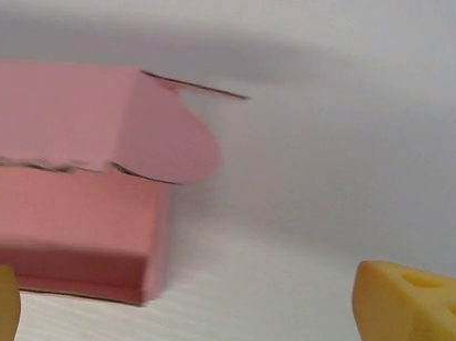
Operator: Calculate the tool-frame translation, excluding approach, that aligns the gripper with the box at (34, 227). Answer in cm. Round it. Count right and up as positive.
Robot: [-8, -8]
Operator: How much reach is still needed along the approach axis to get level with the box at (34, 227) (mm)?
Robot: 117
